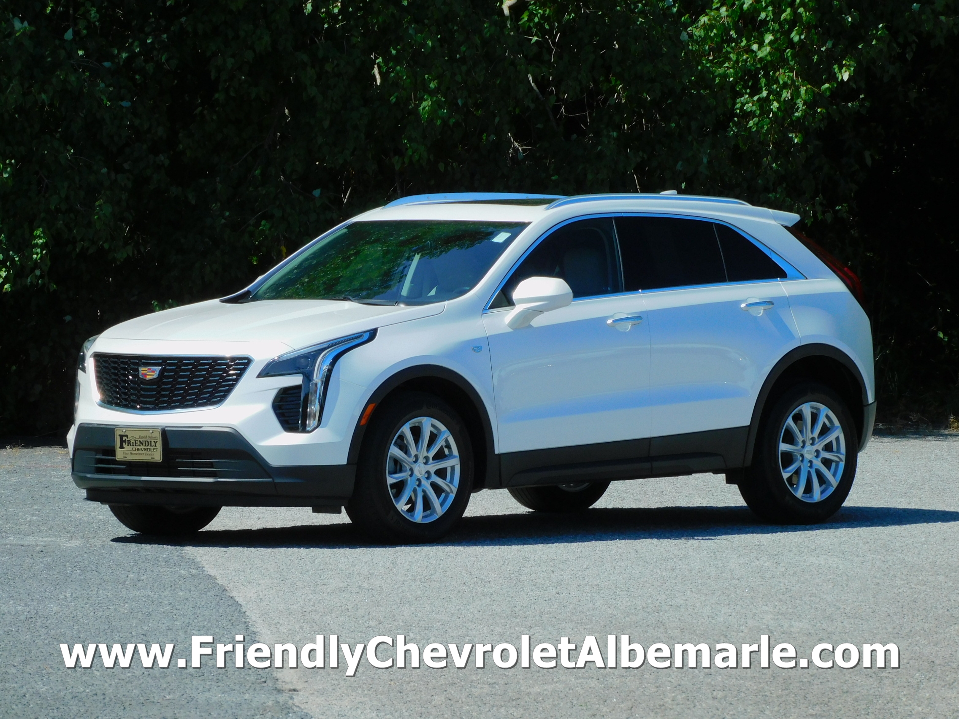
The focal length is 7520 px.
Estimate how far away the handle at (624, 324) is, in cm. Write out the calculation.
Edge pixels: (606, 323), (642, 321)
True span ≈ 17.3 cm
Span in the image = sqrt((642 - 606)^2 + (323 - 321)^2) = 36 px
Distance = focal length * true span / span in the image = 7520 * 17.3 / 36 = 3613.8 cm
